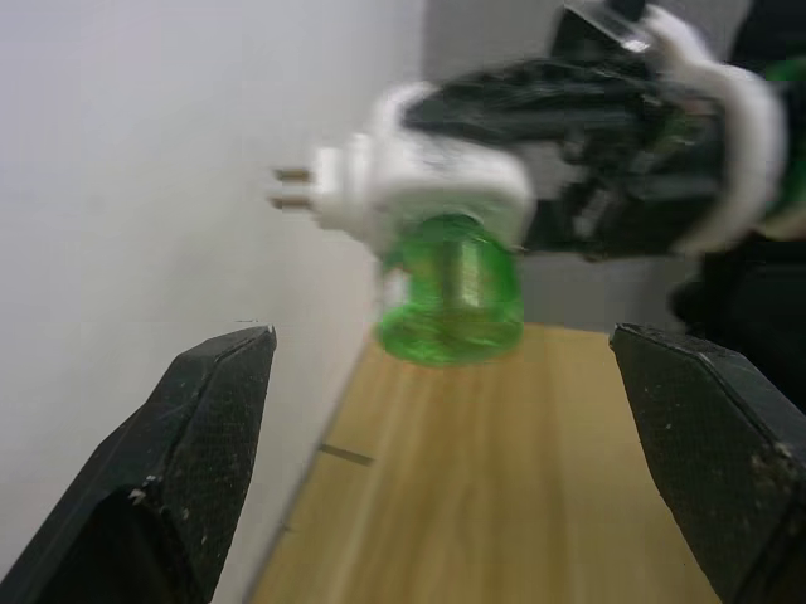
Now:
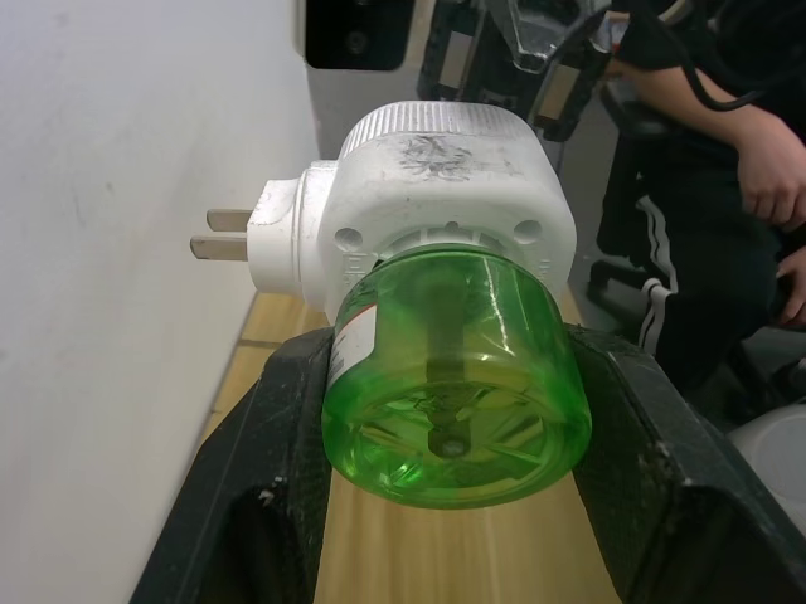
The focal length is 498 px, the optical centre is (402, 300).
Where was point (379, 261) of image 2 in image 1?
moved
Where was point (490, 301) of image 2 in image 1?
moved
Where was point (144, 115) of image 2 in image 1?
[281, 226]
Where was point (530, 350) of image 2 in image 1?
on the gripper
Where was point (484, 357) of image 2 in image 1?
moved
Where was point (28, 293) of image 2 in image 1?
hidden
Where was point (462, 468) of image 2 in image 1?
moved
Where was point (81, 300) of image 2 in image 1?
hidden
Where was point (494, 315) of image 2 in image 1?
moved
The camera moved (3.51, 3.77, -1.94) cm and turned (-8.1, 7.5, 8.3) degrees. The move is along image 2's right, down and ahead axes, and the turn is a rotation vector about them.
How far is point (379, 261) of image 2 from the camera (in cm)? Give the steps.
Match in image 1: it moved, so can't triangulate
Estimated depth ≈ 9.2 cm
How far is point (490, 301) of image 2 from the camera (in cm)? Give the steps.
Match in image 1: it moved, so can't triangulate
Estimated depth ≈ 7.5 cm
